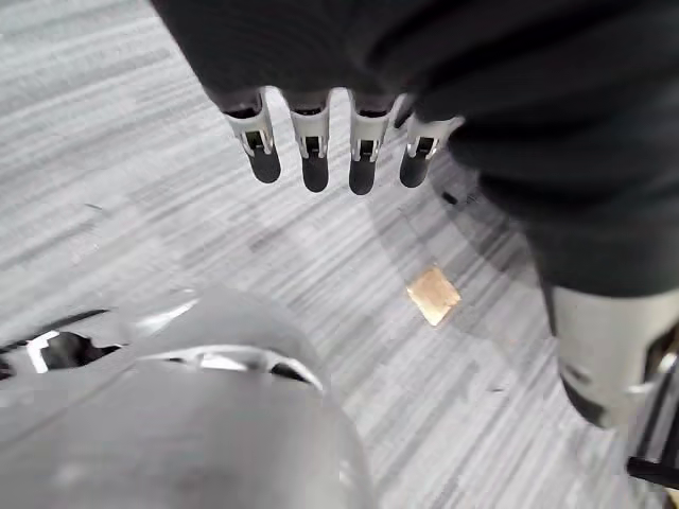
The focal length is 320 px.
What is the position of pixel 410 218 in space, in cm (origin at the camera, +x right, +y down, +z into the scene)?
(14.7, -10.8, 76.4)

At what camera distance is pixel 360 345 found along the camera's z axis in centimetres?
65.8

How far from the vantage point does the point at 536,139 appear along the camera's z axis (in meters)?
0.062

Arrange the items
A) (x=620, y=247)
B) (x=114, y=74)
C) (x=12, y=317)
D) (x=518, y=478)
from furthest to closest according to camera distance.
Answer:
(x=518, y=478)
(x=114, y=74)
(x=12, y=317)
(x=620, y=247)

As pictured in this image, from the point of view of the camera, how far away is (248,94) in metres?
0.087

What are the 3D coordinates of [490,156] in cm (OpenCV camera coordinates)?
(3.1, -2.4, 7.1)

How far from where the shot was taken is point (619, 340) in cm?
8.1

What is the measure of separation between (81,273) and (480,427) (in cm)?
83.2

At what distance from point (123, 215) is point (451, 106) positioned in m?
0.629

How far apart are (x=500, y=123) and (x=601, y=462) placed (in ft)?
3.871

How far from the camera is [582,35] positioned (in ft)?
0.151

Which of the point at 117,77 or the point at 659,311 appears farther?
the point at 117,77

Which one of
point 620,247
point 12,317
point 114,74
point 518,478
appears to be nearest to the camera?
point 620,247

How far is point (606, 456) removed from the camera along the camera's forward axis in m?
0.882

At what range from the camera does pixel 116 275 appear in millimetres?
527

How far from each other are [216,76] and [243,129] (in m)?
0.041

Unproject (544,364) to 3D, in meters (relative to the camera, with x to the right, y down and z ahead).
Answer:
(0.508, 0.259, 0.833)

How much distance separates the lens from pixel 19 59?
0.532 metres

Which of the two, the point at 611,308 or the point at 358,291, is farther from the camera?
the point at 358,291

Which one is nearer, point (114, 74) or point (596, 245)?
point (596, 245)

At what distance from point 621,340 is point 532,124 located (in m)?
0.060

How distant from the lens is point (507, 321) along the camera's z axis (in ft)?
2.670

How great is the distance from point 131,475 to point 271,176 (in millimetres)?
155
